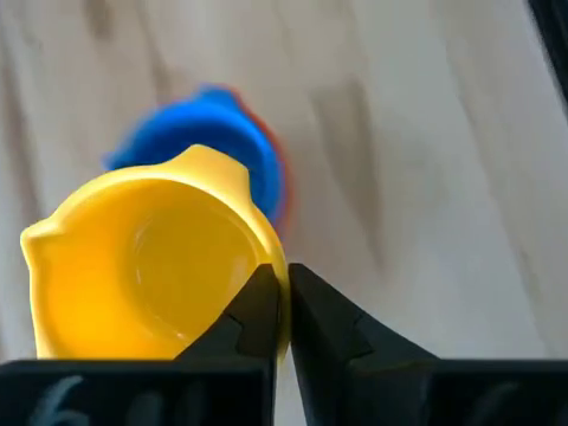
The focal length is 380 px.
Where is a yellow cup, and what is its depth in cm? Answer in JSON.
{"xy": [146, 252], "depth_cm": 13.1}
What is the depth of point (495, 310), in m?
0.21
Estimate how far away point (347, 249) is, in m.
0.22
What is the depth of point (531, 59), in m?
0.22
